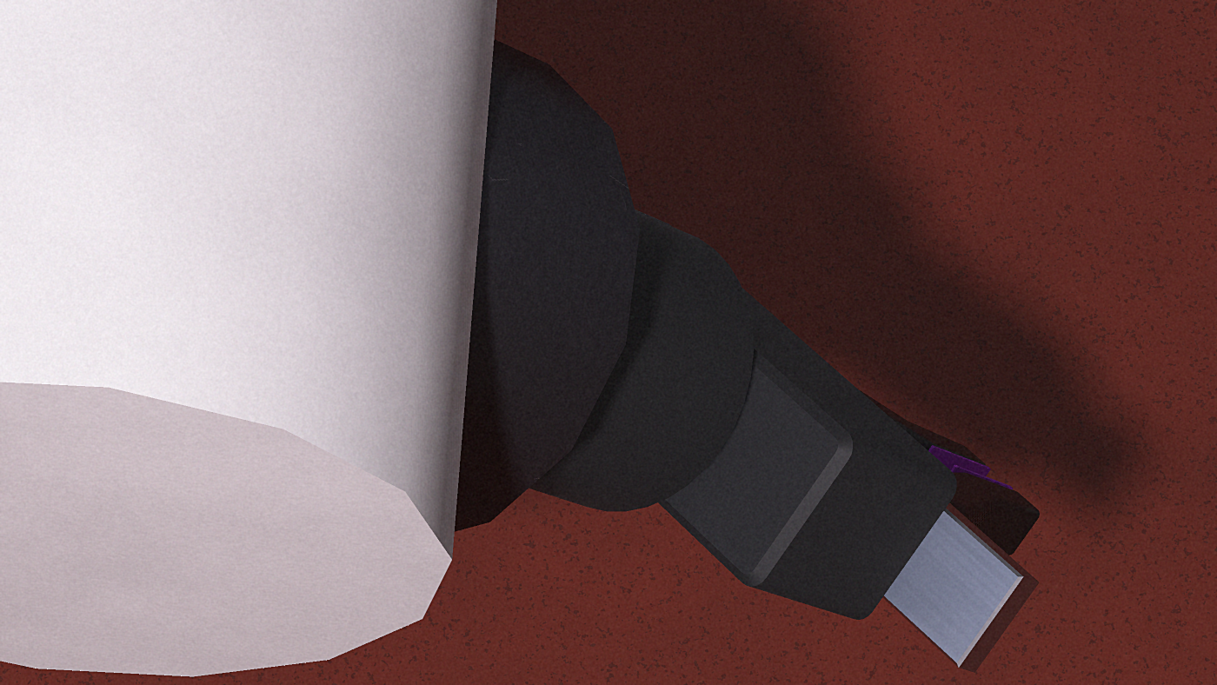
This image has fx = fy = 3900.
From where the picture was taken, the point at column 182, row 136 is about 49.1 cm away.
From the viewpoint of this photo, the point at column 229, row 302 is 48.5 cm away.
Of the two, the point at column 308, row 319 and the point at column 901, row 429, the one nearest the camera is the point at column 308, row 319.
